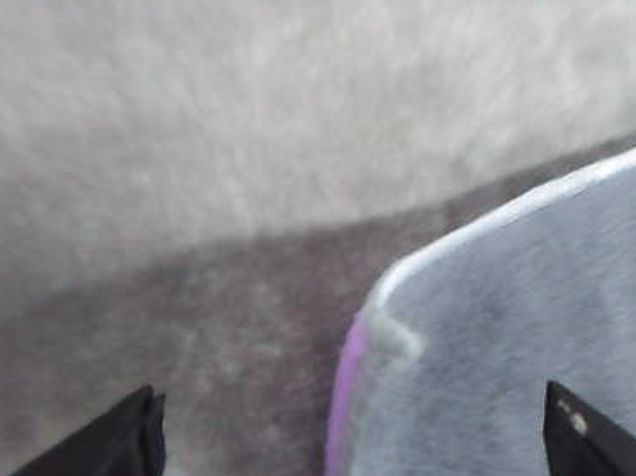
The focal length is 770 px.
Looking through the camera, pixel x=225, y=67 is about 172 millimetres away.
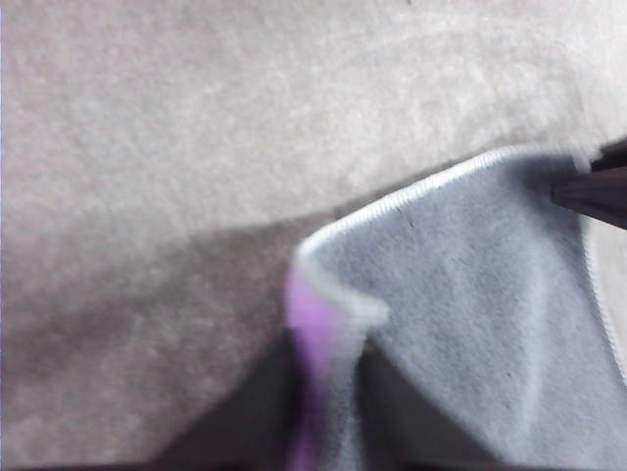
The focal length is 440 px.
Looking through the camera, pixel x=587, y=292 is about 246 millimetres away.
